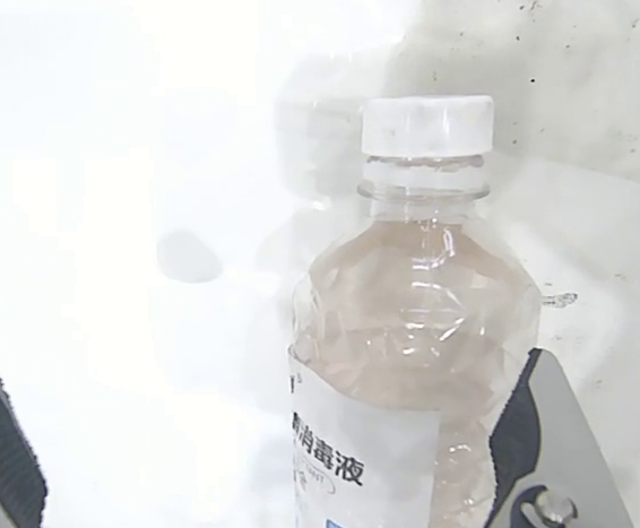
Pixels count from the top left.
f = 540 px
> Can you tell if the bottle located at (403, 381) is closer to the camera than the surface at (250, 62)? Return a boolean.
true
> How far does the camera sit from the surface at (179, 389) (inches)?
7.7 inches
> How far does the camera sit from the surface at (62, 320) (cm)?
18.7 centimetres
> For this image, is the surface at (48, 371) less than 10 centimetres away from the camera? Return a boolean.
false
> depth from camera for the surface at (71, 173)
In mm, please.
170 millimetres
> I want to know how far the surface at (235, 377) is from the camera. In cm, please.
19.3 centimetres
